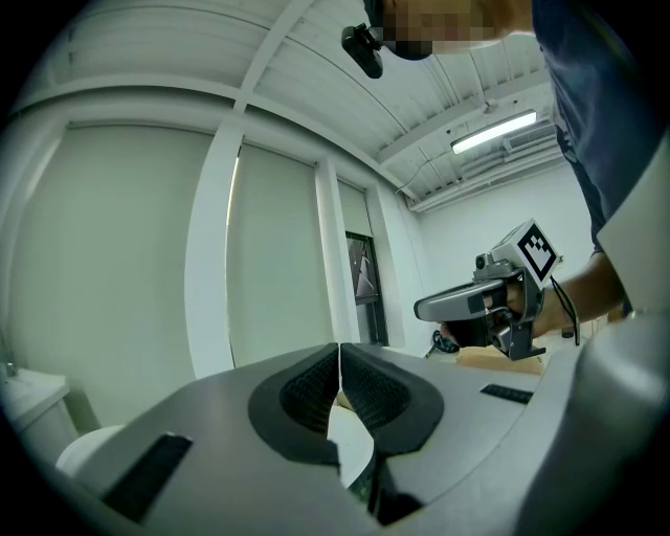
Between the spot at (423, 203) and the spot at (213, 253), the one that comes first in depth is the spot at (213, 253).
The spot at (372, 319) sits seventy-nine inches from the camera.
A string stretched from the spot at (449, 148) to the spot at (472, 293) would measure one hundred ten inches.
Measured from the camera, the farther of the spot at (257, 150) and the spot at (209, 356) is the spot at (257, 150).
The spot at (449, 148) is at a depth of sixty-seven inches.
The spot at (257, 150) lies at a distance from the spot at (209, 356) of about sixty-three inches.
